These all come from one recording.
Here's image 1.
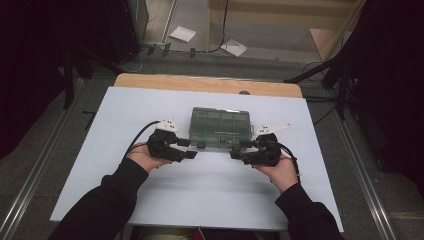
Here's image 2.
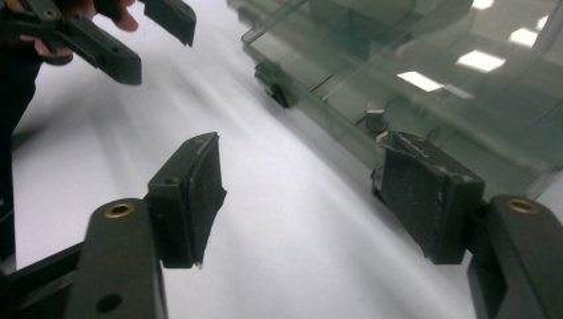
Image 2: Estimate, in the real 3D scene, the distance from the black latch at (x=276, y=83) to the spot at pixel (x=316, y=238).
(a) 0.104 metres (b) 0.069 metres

a

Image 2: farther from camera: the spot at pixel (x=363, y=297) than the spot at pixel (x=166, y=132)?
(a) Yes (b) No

b

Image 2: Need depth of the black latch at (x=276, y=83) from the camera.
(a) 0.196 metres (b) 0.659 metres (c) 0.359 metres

a

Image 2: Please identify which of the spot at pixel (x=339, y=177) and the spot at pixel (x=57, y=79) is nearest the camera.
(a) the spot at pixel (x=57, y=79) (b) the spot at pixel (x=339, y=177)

b

